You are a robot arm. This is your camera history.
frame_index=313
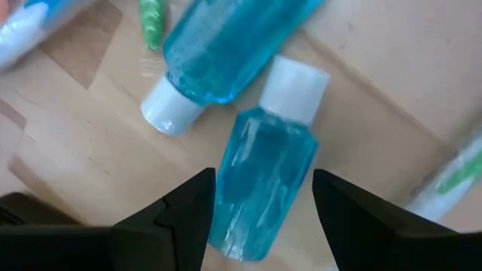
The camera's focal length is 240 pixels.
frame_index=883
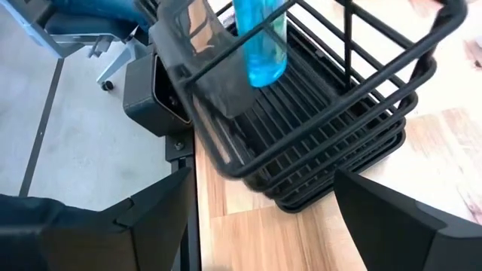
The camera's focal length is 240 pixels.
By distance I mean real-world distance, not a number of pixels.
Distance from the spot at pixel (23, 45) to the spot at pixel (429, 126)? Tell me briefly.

Looks like 293.5 centimeters.

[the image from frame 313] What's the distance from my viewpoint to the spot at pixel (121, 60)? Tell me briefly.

12.3 centimeters from the camera.

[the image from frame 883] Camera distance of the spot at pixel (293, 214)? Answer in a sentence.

It's 15.2 centimeters away.

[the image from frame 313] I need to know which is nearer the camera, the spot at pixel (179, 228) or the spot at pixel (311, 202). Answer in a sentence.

The spot at pixel (179, 228) is the nearer one.

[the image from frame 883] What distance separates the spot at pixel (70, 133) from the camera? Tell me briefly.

Approximately 147.8 centimeters.

